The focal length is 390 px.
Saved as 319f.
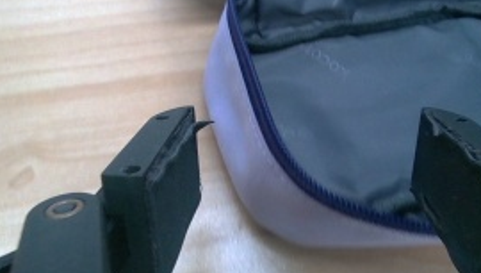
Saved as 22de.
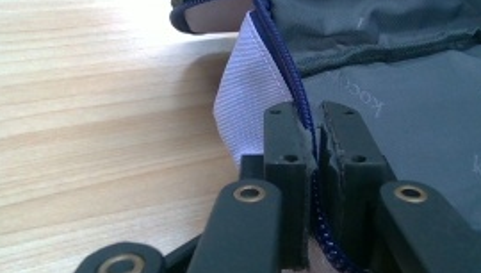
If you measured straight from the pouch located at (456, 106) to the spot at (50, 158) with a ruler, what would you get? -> 18.3cm
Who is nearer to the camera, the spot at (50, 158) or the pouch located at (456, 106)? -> the pouch located at (456, 106)
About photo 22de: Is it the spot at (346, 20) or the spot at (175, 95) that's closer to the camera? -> the spot at (346, 20)
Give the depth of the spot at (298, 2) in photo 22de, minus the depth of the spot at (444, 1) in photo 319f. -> -5.1cm
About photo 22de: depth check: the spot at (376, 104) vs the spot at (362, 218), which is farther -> the spot at (376, 104)
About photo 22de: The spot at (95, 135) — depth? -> 20.1cm
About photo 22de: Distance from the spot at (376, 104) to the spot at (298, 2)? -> 5.0cm
